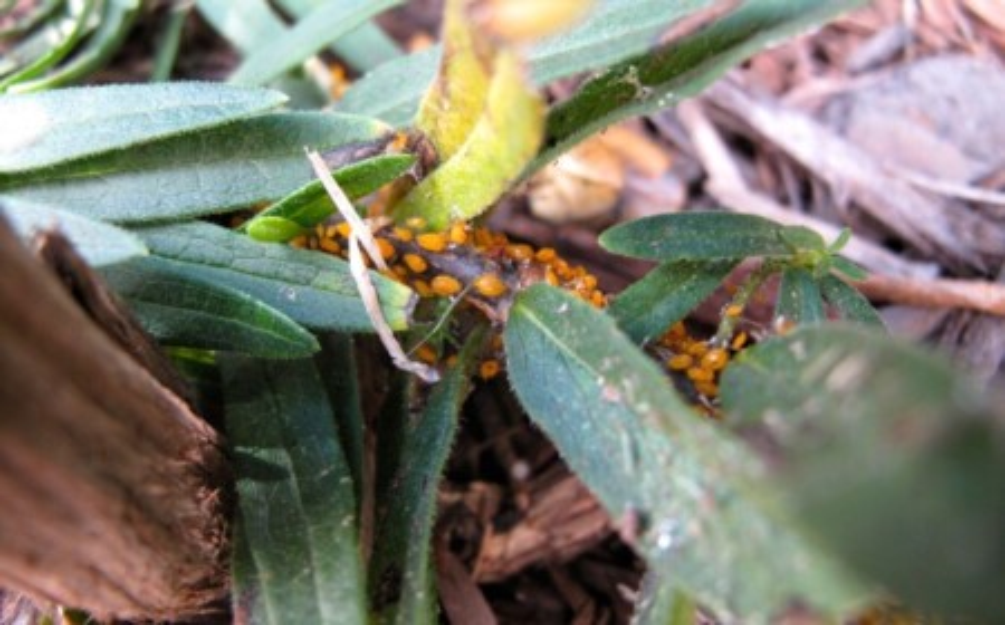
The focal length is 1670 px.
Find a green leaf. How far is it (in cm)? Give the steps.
Location: (278, 275)
Opposite edges: (135, 231), (407, 318)
Size in pixels = √((407 − 135)² + (318 − 231)²) = 286 px
Actual size ≈ 2.4 cm
Distance from the camera = focal length × actual size ÷ size in pixels = 1670 × 2.4 ÷ 286 = 14.0 cm
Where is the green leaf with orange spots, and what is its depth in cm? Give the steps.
Location: (320, 202)
Opposite edges: (249, 235), (414, 157)
Size in pixels = √((414 − 249)² + (235 − 157)²) = 183 px
Actual size ≈ 1.5 cm
Distance from the camera = focal length × actual size ÷ size in pixels = 1670 × 1.5 ÷ 183 = 13.7 cm
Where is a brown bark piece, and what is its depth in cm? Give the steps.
Location: (546, 530)
Opposite edges: (474, 574), (595, 498)
Size in pixels = √((595 − 474)² + (574 − 498)²) = 143 px
Actual size ≈ 1.4 cm
Distance from the camera = focal length × actual size ÷ size in pixels = 1670 × 1.4 ÷ 143 = 16.3 cm
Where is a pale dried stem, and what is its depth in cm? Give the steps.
Location: (365, 273)
Opposite edges: (311, 150), (427, 382)
Size in pixels = √((427 − 311)² + (382 − 150)²) = 259 px
Actual size ≈ 2.1 cm
Distance from the camera = focal length × actual size ÷ size in pixels = 1670 × 2.1 ÷ 259 = 13.5 cm
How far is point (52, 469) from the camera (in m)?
0.109
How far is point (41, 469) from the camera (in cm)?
10.8
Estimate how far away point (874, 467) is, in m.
0.093
